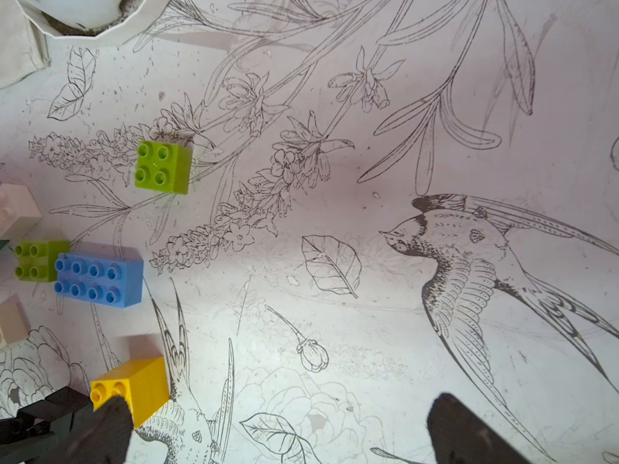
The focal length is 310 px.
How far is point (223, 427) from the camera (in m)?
0.23
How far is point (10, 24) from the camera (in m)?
0.27
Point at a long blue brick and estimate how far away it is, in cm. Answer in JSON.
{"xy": [96, 279], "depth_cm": 23.5}
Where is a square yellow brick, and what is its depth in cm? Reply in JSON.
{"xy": [136, 382], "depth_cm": 21.4}
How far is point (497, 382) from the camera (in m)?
0.18
